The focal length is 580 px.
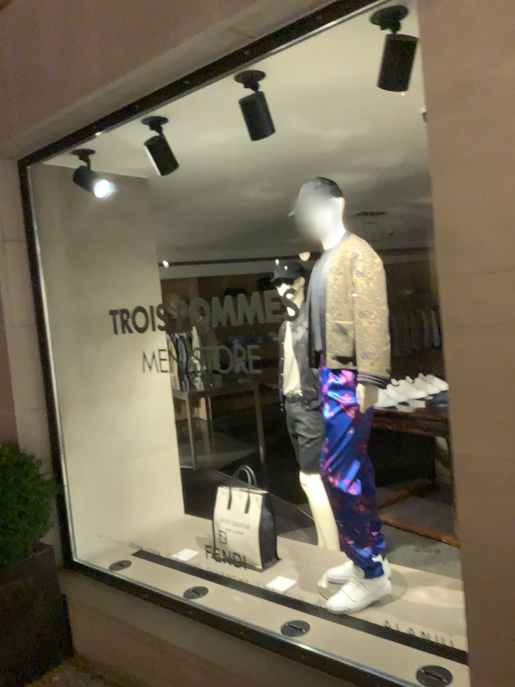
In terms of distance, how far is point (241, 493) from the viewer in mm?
3158

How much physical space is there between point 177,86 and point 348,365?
1.36m

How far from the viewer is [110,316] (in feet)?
11.8

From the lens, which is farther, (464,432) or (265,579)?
(265,579)

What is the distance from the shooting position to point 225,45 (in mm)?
2018

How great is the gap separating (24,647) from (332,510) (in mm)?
1602

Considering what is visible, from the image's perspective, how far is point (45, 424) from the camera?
3111 millimetres

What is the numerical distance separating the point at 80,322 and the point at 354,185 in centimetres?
250

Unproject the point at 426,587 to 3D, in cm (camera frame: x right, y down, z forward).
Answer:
(77, 114, 261)

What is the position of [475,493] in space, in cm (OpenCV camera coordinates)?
(56, 41, 148)

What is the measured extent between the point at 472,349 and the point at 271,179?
3.02 m

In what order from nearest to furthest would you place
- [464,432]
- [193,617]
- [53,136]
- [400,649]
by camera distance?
[464,432] < [400,649] < [193,617] < [53,136]

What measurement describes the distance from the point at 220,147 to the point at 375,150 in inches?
40.2

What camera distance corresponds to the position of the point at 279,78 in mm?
2350

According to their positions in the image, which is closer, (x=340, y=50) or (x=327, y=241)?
(x=340, y=50)

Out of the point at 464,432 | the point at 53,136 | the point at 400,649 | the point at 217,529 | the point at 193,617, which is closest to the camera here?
the point at 464,432

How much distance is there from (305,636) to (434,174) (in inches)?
71.7

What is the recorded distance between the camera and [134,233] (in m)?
3.79

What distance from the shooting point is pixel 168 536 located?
351 cm

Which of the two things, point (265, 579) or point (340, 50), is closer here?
point (340, 50)

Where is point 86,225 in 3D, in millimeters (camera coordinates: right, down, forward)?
(-1030, -668, 3477)

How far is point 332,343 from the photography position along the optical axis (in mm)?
2502

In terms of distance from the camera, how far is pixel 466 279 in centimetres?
143
